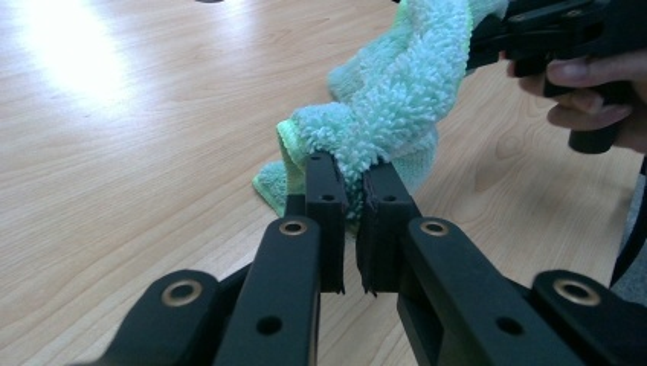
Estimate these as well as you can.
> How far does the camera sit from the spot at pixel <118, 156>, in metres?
0.231 metres
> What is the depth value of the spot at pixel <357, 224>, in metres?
0.099 metres
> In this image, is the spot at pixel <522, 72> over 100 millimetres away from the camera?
yep
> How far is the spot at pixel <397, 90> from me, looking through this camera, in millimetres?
113 millimetres
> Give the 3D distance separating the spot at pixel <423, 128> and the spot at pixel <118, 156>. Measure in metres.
0.214 metres
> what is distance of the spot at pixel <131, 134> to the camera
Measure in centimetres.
24.6 centimetres
